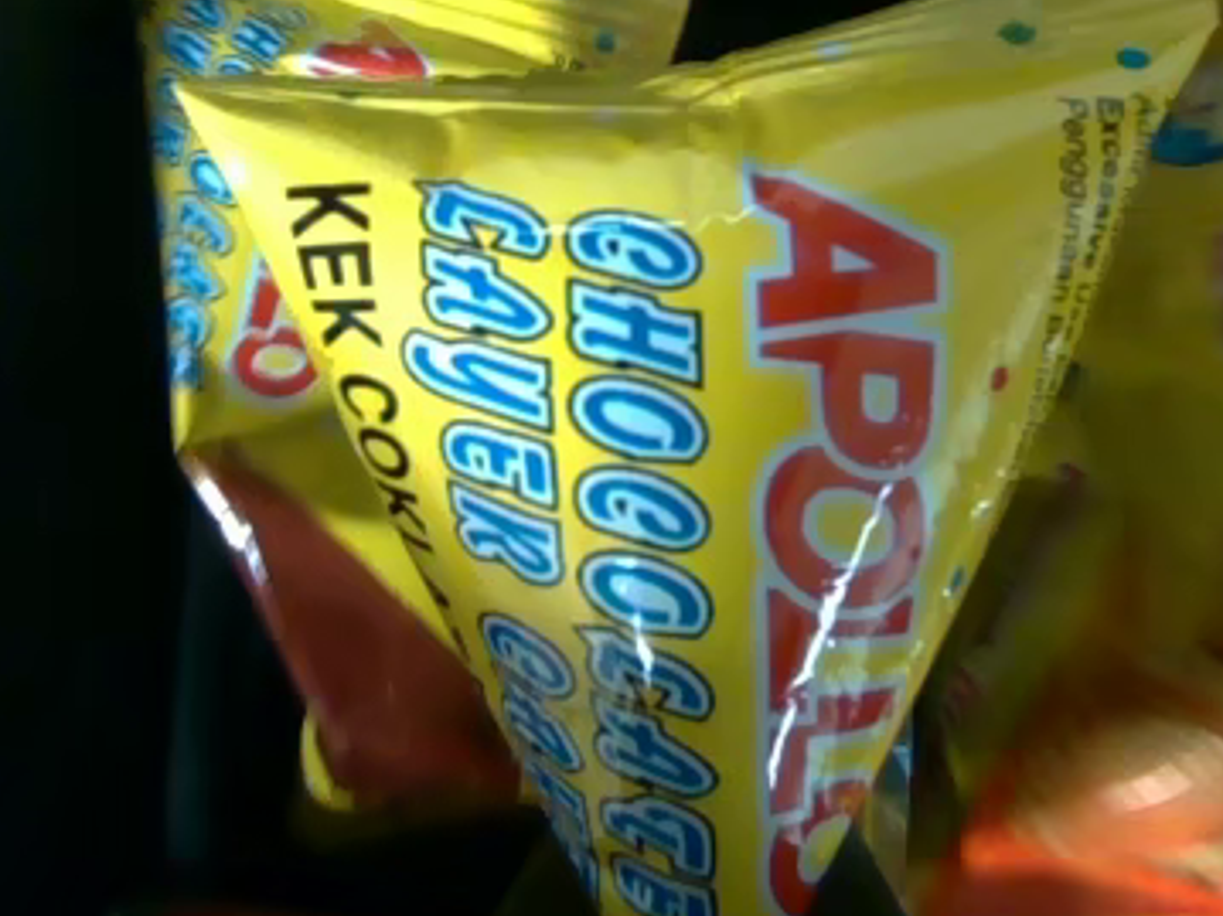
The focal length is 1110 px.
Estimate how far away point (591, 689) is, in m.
0.063
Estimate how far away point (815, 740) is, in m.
0.063
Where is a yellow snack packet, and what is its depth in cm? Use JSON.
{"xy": [730, 267], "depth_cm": 5.8}
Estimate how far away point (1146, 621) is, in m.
0.101
